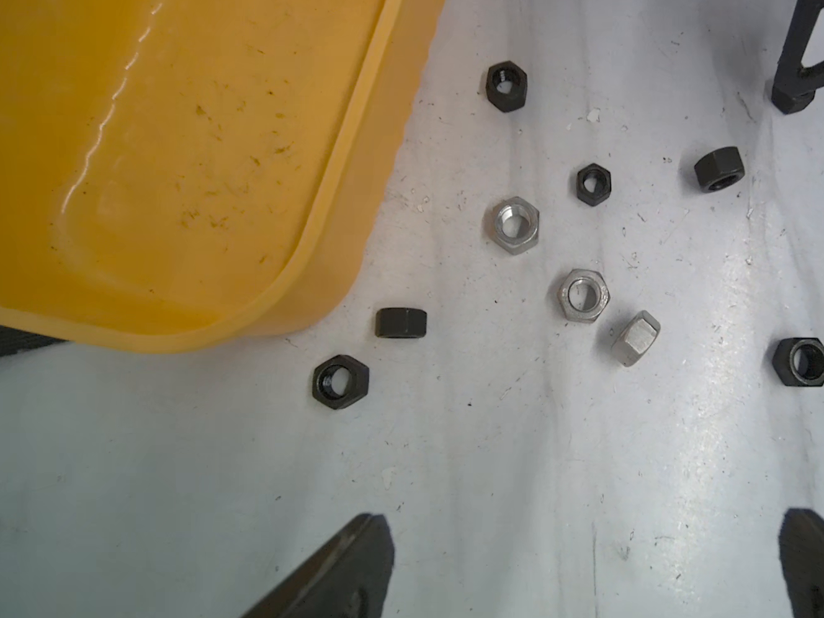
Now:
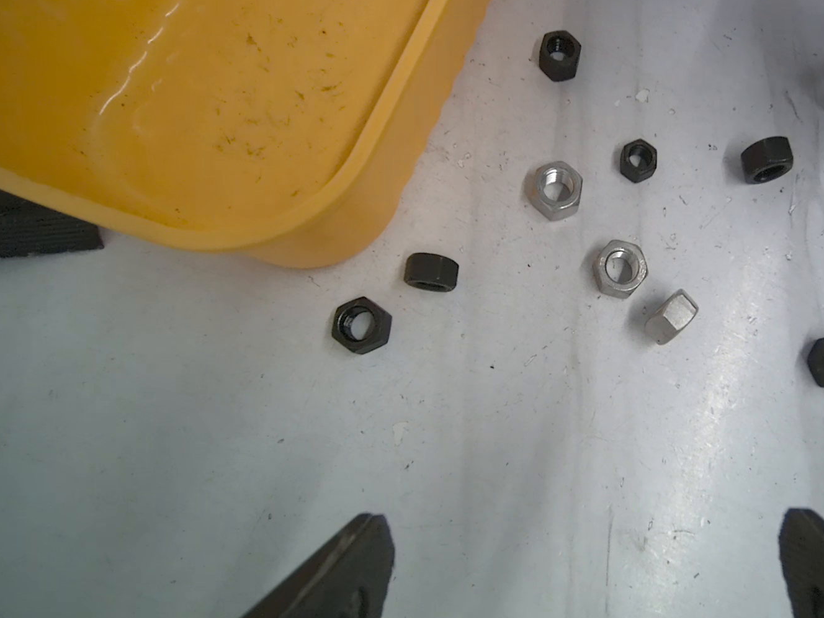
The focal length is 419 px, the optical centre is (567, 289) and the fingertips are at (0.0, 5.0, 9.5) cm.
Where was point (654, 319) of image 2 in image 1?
[618, 343]
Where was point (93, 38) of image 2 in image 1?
[44, 134]
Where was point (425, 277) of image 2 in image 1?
[394, 332]
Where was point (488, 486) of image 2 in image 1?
[476, 517]
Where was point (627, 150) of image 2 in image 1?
[581, 176]
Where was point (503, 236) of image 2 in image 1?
[468, 275]
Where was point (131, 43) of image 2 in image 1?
[84, 131]
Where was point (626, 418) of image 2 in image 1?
[601, 438]
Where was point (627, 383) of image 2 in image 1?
[600, 404]
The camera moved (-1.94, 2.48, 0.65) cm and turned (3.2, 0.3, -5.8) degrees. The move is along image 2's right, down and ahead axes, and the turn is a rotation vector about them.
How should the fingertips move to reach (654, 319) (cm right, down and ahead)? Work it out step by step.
In image 1: (618, 343)
Lens distortion: small
Without the rotation = (618, 343) rotated by (-3.2, -0.3, 5.8) degrees = (609, 372)
Shift in y = 372 - 319 = 53 px
Pixels from centre = 372 - 289 = 83 px
Depth = (focal length * move down - pixels from centre * move ahead) / shift = (419 * 2.48 - 83 * 0.65) / 53 = (1039.12 - 53.95) / 53 = 985.17 / 53 = 18.6 cm
Right of the camera = (x - centre x) * depth / focal length = (654 - 567) * 18.6 / 419 = 3.9 cm
Down from the camera = (y - centre y) * depth / focal length = (319 - 289) * 18.6 / 419 = 1.3 cm
From the fingertips = (right, down, depth) - fingertips = (3.9, 1.3, 18.6) - (0.0, 5.0, 9.5) = (3.9, -3.7, 9.1) cm
Between the fingers? no
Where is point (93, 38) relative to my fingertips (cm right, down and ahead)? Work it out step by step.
In image 1: (44, 134)
Lens distortion: small, but non-square pixels can throw off triangulation
Depth by eye: about 17.8 cm
Right of the camera: about -20.3 cm
Down from the camera: about -10.0 cm
From the fingertips = (right, down, depth) - fingertips = (-20.3, -10.0, 17.8) - (0.0, 5.0, 9.5) = (-20.3, -15.0, 8.3) cm
Between the fingers? no
